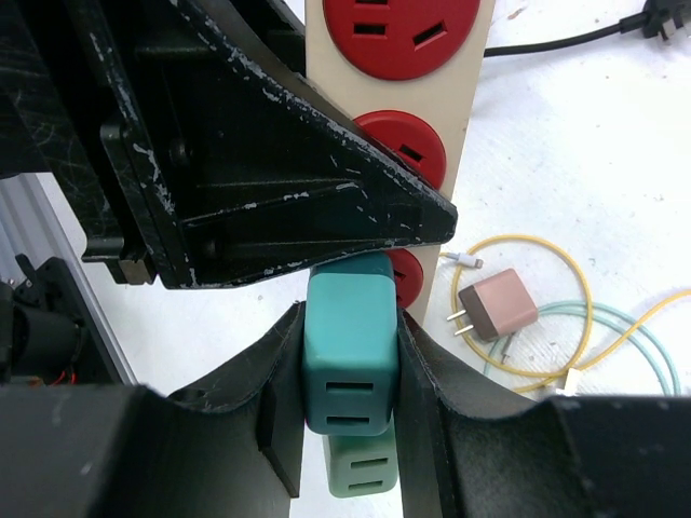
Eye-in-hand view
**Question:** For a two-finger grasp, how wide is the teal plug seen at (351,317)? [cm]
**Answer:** Approximately 2.4 cm.

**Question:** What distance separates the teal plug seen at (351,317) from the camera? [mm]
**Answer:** Estimated at 117 mm.

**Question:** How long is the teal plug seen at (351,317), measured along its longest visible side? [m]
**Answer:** About 0.052 m.

